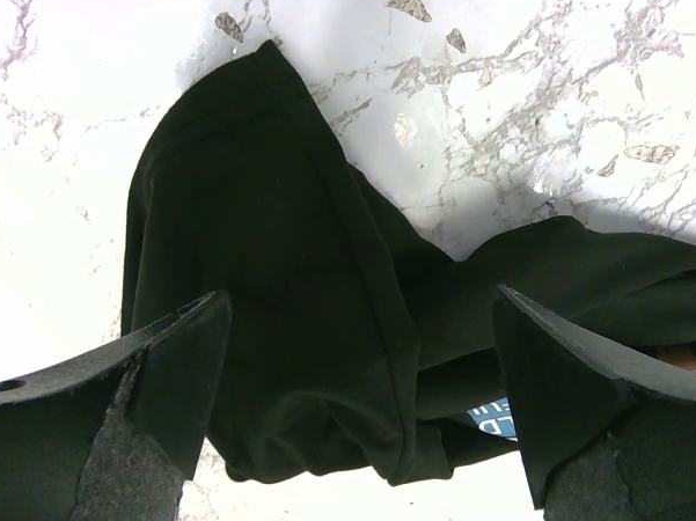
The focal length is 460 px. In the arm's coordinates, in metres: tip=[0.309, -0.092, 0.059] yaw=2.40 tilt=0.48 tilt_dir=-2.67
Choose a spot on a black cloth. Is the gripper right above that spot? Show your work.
Black cloth: pixel (361, 344)
Where the gripper would land: (356, 293)
Error right in the image ≈ 0.001 m
Error up in the image ≈ -0.014 m
Image right, in the arm's axes = (cos(yaw), sin(yaw)) = (cos(2.40), sin(2.40)) = (-0.737, 0.675)
Image up, in the arm's axes = (-sin(yaw), cos(yaw)) = (-0.675, -0.737)
Move = error right × image right + error up × image up = 0.001 × (-0.737, 0.675) + (-0.014) × (-0.675, -0.737) = (0.009, 0.011) m
New position = tip + move = (0.309, -0.092) + (0.009, 0.011) = (0.318, -0.081) m
Distance to move = √(0.009² + 0.011²) = 0.014 m
Lined up (within 0.02 m)? 0.014 < 0.02, so yes
